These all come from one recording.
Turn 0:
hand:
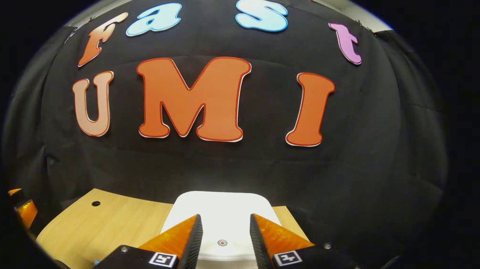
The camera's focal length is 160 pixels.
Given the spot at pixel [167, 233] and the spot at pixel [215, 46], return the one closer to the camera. Closer: the spot at pixel [167, 233]
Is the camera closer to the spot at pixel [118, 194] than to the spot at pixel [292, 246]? Nope.
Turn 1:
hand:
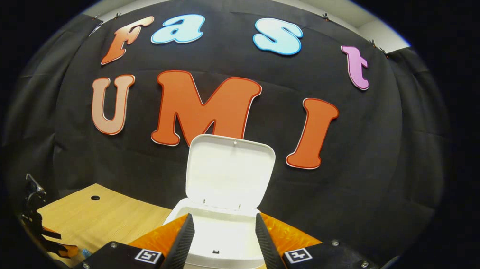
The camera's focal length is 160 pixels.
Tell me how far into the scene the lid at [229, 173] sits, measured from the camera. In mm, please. Its depth is about 319 millimetres.
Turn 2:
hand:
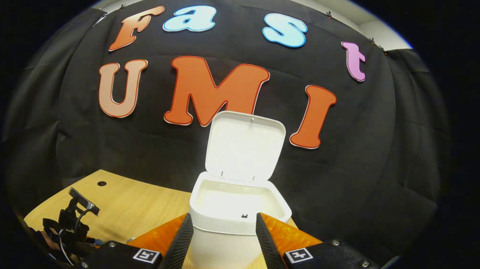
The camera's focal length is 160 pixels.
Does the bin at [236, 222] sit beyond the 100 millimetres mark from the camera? Yep.
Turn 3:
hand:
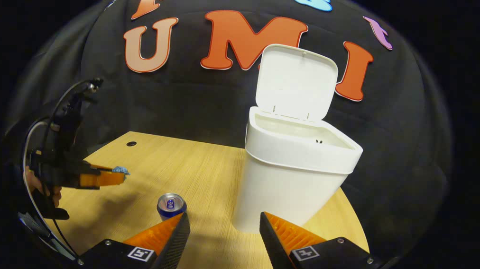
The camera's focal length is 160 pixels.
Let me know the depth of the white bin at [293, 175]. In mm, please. 195 millimetres, roughly.
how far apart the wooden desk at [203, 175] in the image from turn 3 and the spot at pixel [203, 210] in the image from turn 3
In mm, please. That's roughly 161 millimetres.
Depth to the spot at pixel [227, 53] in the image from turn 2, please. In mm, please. It's 468 millimetres away.
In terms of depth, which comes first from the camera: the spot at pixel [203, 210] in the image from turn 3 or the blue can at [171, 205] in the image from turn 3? The blue can at [171, 205] in the image from turn 3.
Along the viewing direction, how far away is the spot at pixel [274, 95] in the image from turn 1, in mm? 468 millimetres.
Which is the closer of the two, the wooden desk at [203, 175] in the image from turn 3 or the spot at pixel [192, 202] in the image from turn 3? It looks like the spot at pixel [192, 202] in the image from turn 3 is nearer.
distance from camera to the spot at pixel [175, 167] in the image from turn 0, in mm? The spot at pixel [175, 167] in the image from turn 0 sits about 497 millimetres away.
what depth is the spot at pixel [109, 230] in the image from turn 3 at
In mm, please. The spot at pixel [109, 230] in the image from turn 3 sits about 188 millimetres away.
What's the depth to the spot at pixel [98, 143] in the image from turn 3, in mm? Approximately 568 millimetres.
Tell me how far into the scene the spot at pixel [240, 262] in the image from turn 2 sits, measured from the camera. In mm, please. 220 millimetres or so.
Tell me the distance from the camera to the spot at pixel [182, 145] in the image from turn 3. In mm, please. It's roughly 660 millimetres from the lens.
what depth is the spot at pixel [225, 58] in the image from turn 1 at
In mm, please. Maybe 442 millimetres.
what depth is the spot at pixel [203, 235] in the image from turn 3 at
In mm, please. 269 millimetres, roughly.
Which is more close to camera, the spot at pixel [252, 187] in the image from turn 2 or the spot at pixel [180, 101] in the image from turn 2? The spot at pixel [252, 187] in the image from turn 2 is closest.
